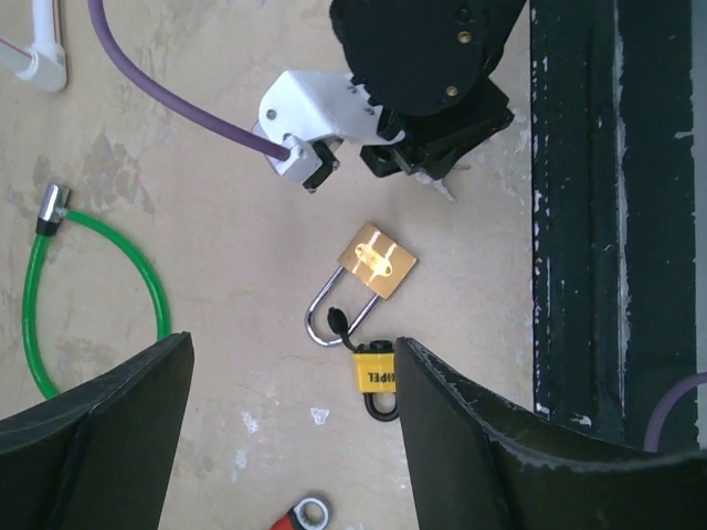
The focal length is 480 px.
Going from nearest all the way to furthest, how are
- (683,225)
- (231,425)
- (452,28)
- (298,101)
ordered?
(452,28)
(298,101)
(683,225)
(231,425)

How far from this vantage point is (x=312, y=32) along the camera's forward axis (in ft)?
1.50

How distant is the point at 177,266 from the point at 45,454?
0.43m

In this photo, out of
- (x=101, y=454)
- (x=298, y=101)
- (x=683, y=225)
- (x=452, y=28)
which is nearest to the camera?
(x=101, y=454)

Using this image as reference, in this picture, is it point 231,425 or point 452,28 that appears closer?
point 452,28

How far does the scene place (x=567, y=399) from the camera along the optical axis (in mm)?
386

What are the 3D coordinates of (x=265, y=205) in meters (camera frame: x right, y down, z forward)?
(-0.086, -0.057, 0.454)

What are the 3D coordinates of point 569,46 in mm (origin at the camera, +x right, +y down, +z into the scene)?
(176, -179, 403)

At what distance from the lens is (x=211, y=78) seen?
47.6 cm

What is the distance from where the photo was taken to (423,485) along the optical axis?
110 millimetres

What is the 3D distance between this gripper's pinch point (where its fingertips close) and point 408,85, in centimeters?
11.8

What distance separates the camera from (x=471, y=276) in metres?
0.41

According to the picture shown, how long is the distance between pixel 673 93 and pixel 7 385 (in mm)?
705

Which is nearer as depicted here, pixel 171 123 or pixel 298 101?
pixel 298 101

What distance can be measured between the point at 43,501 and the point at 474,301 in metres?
0.38

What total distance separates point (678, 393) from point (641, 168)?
0.17 meters

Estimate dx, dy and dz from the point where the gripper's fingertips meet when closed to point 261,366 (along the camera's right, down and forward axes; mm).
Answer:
(-69, 70, 297)

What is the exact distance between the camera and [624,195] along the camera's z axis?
1.258ft

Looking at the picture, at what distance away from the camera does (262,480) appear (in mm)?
436

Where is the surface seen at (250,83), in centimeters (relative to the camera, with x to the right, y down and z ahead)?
(-10.4, -18.1, 46.6)

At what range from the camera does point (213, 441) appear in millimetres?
449

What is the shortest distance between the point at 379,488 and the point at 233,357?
178 mm

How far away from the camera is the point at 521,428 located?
8.2cm

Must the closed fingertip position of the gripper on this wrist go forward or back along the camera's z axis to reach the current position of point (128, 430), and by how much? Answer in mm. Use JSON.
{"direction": "back", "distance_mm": 54}

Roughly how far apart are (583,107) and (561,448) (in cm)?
39.3

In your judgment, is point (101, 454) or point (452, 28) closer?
point (101, 454)

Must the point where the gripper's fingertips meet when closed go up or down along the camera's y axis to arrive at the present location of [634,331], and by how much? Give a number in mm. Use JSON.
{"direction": "down", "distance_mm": 25}
